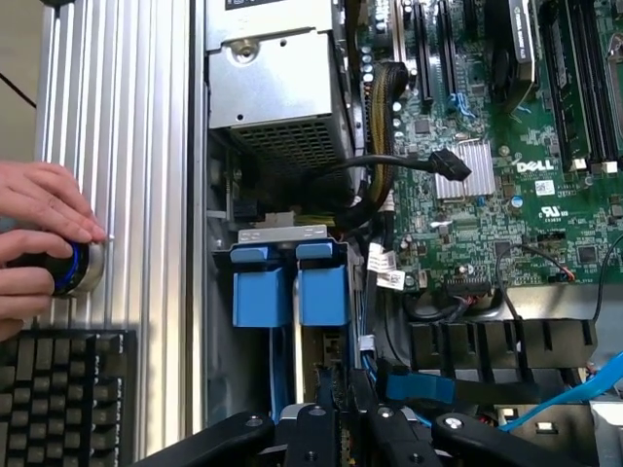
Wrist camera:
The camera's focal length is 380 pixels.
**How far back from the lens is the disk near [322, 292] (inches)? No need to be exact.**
Approximately 7 in.

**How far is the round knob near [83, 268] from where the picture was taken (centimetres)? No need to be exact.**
Approximately 36 cm.

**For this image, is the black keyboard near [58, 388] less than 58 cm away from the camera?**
Yes.

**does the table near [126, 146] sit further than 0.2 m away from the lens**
Yes.

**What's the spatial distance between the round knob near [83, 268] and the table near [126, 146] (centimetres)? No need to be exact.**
Approximately 13 cm.

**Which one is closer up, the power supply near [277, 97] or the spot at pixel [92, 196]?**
The power supply near [277, 97].

